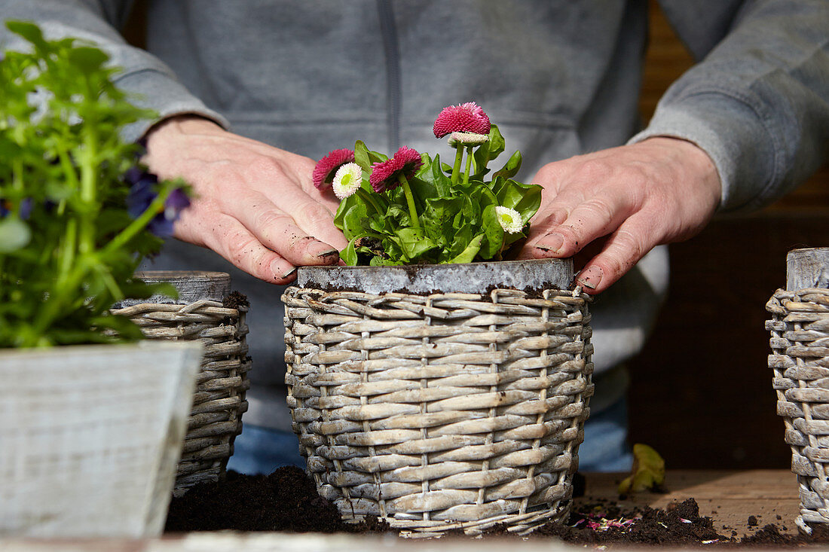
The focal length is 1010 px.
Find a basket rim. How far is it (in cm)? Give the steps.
Pixel: (441, 276)
Edge pixels: (297, 279), (573, 273)
Apparent size = sqrt((573 - 297)**2 + (279 - 273)**2) = 276 px
Actual size ~ 16.2 cm
Distance from the camera = focal length * actual size / apparent size = 1010 * 16.2 / 276 = 59.3 cm
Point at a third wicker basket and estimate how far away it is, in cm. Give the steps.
Pixel: (215, 364)
Edge pixels: (190, 272), (220, 478)
Apparent size = sqrt((220 - 190)**2 + (478 - 272)**2) = 208 px
Actual size ~ 13.6 cm
Distance from the camera = focal length * actual size / apparent size = 1010 * 13.6 / 208 = 66.0 cm
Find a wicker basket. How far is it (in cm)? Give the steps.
Pixel: (439, 402)
Edge pixels: (285, 379), (581, 425)
Apparent size = sqrt((581 - 285)**2 + (425 - 379)**2) = 300 px
Actual size ~ 17.8 cm
Distance from the camera = focal length * actual size / apparent size = 1010 * 17.8 / 300 = 59.9 cm
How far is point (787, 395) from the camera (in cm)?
60.7
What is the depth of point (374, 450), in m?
0.602
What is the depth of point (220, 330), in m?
0.658
